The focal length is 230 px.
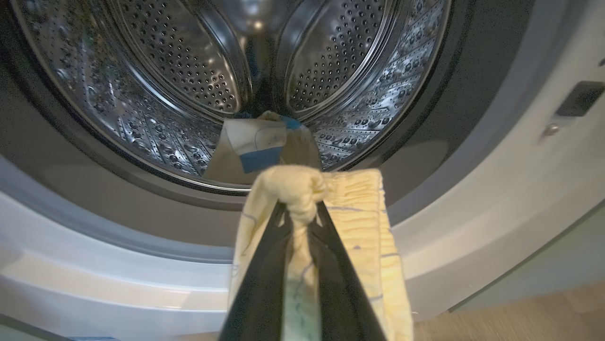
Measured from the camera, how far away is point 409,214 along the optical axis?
19.4cm

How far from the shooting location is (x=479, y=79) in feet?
0.409

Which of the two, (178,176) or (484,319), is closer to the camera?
(178,176)

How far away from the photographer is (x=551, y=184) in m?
0.162

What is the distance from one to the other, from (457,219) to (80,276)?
349 mm

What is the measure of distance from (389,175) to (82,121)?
0.270m

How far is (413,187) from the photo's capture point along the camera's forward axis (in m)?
0.169

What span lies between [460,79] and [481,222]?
0.131 metres

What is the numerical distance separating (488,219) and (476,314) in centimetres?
46.1

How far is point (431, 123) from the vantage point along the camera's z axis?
0.521 ft

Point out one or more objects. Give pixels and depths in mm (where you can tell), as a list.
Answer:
- washing machine (478, 203): 188 mm
- cream-yellow garment (359, 222)

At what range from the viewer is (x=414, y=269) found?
0.235 metres

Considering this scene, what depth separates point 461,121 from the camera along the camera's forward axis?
138 mm

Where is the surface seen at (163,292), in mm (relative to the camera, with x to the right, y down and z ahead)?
(-147, 134, 239)

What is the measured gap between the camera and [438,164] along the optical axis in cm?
15.1

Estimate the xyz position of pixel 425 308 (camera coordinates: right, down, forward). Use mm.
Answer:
(197, 227, 358)

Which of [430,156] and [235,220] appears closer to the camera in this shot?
[430,156]
